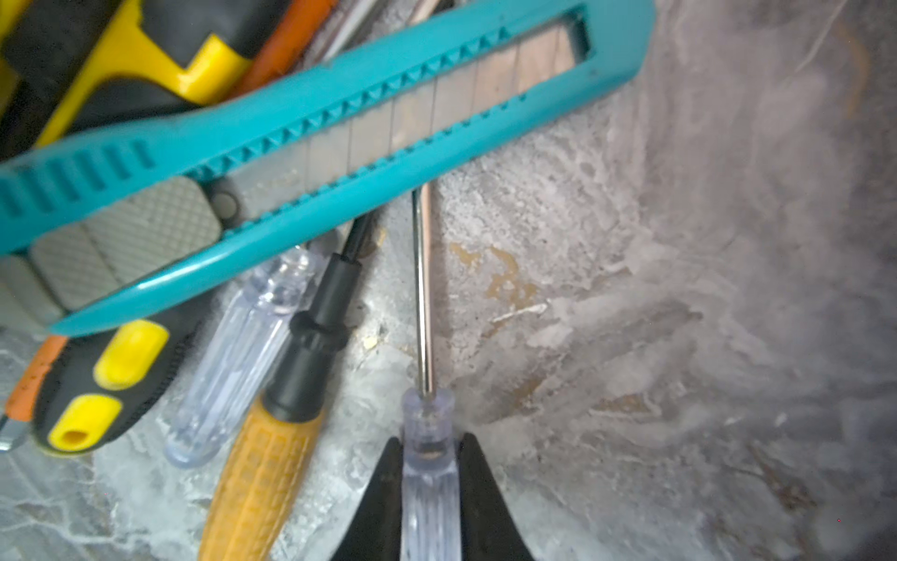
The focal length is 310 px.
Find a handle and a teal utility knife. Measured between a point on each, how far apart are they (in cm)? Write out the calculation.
Handle: at (272, 450), depth ≈ 8.5 cm
Teal utility knife: at (384, 118), depth ≈ 6.9 cm
Offset across the image ≈ 8.4 cm
Depth offset = 8.5 − 6.9 = 1.6 cm
Straight-line distance = √(offset across the image² + depth offset²) = √(8.4² + 1.6²) = 8.6 cm
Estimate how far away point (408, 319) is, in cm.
9.2
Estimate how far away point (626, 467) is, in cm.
9.3
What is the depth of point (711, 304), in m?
0.083
